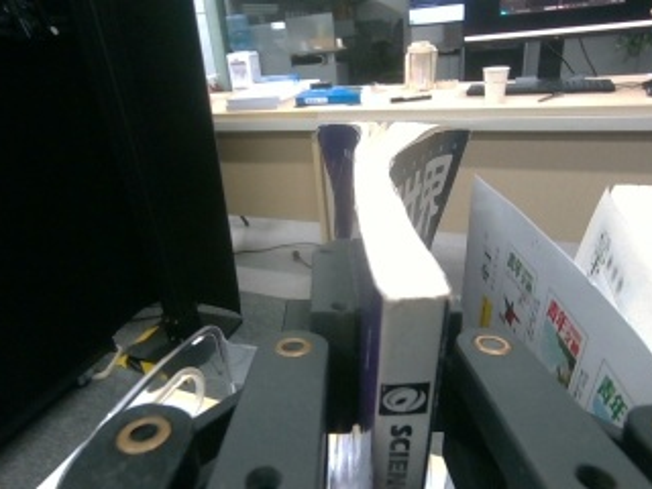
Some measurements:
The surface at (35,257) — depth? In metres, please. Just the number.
1.16
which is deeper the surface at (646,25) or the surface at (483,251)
surface at (646,25)
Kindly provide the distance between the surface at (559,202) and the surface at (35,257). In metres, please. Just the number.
1.46
